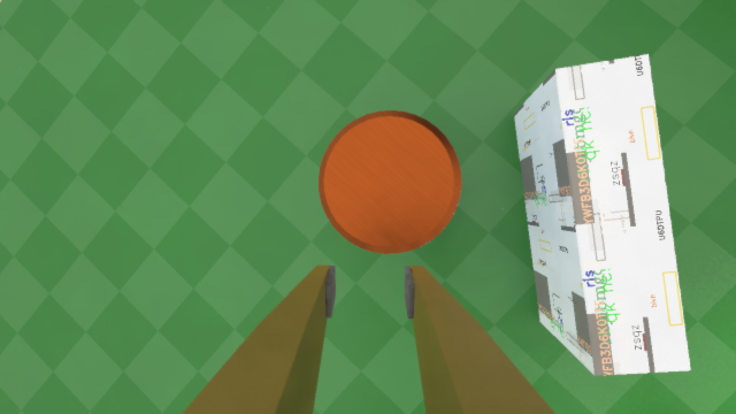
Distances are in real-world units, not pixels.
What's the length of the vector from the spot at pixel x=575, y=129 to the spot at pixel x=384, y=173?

10 centimetres

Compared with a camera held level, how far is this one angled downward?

82°

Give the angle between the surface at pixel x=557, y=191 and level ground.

90°

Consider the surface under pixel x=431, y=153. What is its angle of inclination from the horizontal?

0°

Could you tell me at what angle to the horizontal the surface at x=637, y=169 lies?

0°

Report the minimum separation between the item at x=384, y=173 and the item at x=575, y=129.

5 centimetres

